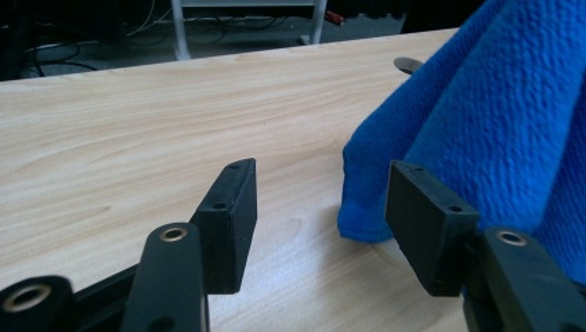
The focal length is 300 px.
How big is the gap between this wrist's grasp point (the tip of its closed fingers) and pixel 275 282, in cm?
9.8

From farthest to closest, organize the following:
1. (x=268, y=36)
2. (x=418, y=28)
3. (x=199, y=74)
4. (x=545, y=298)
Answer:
(x=268, y=36) → (x=418, y=28) → (x=199, y=74) → (x=545, y=298)

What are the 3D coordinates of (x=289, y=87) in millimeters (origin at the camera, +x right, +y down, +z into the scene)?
(-4, -86, 330)

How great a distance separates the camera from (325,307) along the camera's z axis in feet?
0.585

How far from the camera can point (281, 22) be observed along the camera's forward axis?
1963mm

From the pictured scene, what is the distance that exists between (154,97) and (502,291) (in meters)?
0.305

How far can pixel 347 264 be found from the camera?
0.198 meters

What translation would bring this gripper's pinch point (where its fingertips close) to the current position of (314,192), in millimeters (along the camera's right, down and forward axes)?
(7, 13, 122)

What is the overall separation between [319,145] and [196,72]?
164 mm

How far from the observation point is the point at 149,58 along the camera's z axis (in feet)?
4.871

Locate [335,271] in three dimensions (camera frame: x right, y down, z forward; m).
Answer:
(0.027, 0.068, 0.194)

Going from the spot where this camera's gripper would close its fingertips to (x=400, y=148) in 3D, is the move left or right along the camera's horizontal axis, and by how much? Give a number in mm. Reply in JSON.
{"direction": "right", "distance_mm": 51}

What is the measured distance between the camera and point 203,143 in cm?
25.7

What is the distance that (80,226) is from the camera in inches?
7.56

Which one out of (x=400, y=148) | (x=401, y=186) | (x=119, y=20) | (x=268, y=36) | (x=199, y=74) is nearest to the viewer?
(x=401, y=186)

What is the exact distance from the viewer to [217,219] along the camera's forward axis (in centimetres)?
7.3

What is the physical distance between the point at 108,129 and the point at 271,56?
0.673 feet

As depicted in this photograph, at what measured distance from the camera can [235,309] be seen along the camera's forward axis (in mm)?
171

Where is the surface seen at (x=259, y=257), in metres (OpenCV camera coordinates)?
(-0.022, 0.059, 0.193)

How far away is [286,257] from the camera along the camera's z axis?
196 mm

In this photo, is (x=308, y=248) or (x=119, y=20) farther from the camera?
(x=119, y=20)

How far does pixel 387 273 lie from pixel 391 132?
9.4cm

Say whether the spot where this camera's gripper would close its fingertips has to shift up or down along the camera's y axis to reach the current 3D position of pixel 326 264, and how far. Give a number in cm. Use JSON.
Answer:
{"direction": "down", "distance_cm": 5.7}

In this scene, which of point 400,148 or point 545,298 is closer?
point 545,298

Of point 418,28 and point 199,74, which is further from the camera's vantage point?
point 418,28

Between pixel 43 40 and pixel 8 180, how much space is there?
1.731 metres

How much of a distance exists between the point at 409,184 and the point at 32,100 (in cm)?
32.6
